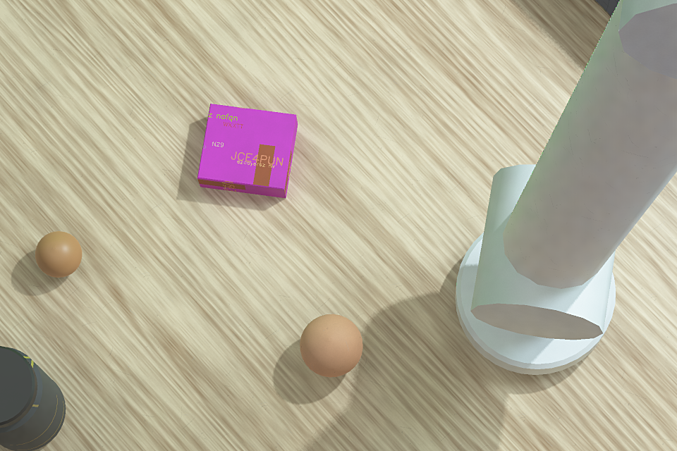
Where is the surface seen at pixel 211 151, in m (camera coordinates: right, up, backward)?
(-0.118, 0.069, -1.654)

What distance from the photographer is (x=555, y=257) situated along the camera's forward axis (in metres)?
1.33

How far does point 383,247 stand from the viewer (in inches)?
65.15

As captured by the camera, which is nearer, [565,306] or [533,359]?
[565,306]

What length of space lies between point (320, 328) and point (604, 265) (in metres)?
0.28

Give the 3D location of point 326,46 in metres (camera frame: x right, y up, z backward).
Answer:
(-0.011, 0.172, -1.710)

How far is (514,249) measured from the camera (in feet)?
4.59

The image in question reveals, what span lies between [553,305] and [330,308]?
0.29 m

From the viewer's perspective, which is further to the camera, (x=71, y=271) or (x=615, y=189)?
(x=71, y=271)

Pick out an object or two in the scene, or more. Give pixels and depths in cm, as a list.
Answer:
- ball [58,254]: 162.0 cm

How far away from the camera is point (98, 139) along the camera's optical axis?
5.553ft

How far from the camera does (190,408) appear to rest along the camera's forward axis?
5.317ft

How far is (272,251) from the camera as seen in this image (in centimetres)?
165.7

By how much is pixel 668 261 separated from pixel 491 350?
0.19 meters

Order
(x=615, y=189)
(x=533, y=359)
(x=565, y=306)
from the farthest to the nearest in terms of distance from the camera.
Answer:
(x=533, y=359), (x=565, y=306), (x=615, y=189)

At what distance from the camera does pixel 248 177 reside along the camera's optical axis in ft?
5.40

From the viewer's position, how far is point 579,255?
1311mm

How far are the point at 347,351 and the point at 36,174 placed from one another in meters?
0.35
